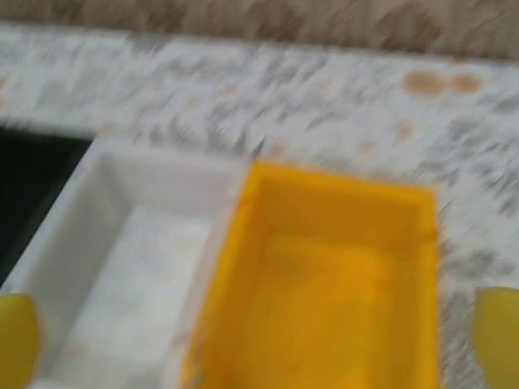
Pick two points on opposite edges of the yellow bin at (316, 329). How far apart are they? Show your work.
Actual size ≈ 12.4 cm
Edge pixels: (207, 293), (437, 293)
Size in the image = 437 − 207 = 230 px
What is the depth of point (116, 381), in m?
0.305
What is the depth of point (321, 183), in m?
0.303
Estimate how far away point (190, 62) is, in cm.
51.9
